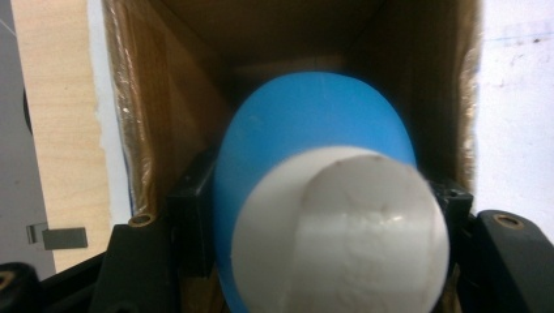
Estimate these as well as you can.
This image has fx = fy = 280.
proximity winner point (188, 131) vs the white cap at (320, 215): white cap at (320, 215)
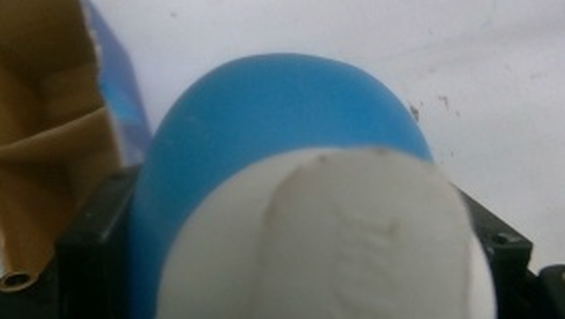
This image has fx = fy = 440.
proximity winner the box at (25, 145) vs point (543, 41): box at (25, 145)
